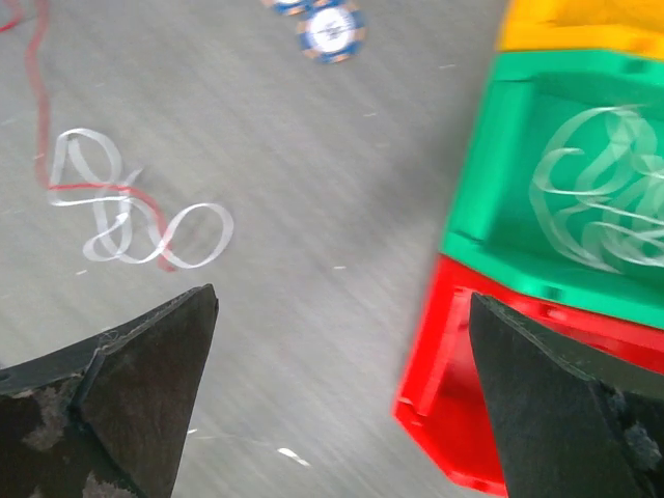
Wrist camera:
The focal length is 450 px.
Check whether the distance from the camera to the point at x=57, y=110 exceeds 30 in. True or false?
false
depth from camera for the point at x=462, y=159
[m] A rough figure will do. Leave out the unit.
0.29
